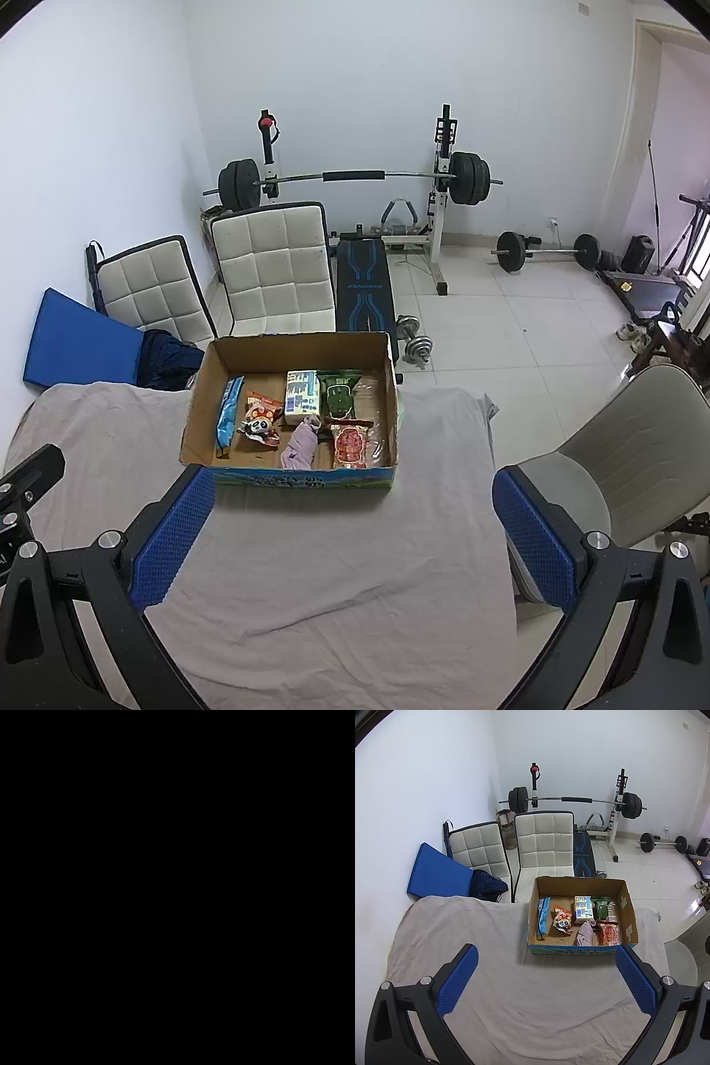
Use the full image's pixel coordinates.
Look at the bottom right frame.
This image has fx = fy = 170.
Operator: is the barbell rack located at (x=571, y=799) nearer to camera compared to the white tissue pack located at (x=582, y=911)
(yes/no)
Robot: No
Operator: is the spot at (x=648, y=876) nearer to camera compared to the cloth-covered table located at (x=489, y=956)
(yes/no)
Robot: No
Operator: is the green packet located at (x=602, y=910) nearer to camera compared to the blue mat located at (x=434, y=871)
(yes/no)
Robot: Yes
Operator: is the spot at (x=479, y=799) nearer to camera compared to the pink cloth located at (x=585, y=933)
(yes/no)
Robot: No
